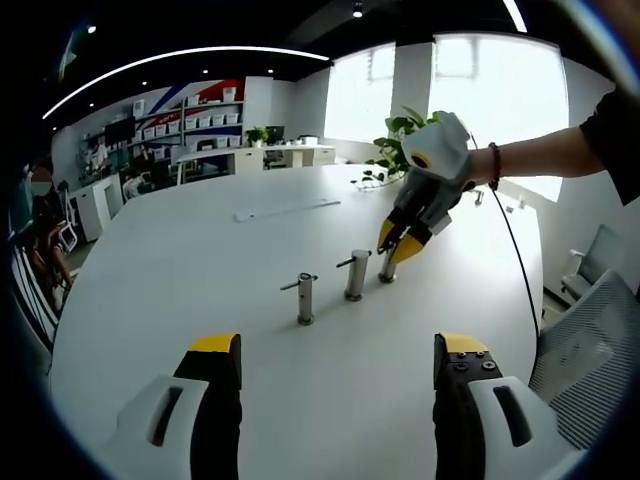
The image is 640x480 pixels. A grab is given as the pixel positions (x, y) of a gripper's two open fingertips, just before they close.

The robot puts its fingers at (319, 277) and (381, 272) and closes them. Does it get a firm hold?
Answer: Yes

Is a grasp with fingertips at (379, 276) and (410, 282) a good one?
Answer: No

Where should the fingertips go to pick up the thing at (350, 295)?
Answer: [[322, 277], [384, 269]]

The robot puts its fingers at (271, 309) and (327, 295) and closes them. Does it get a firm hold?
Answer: Yes

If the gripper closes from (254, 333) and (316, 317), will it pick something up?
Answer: No

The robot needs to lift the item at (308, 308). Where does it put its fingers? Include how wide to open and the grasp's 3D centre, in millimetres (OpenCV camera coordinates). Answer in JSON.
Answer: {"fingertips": [[286, 294], [319, 307]], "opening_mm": 39, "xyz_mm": [-31, 58, 211]}

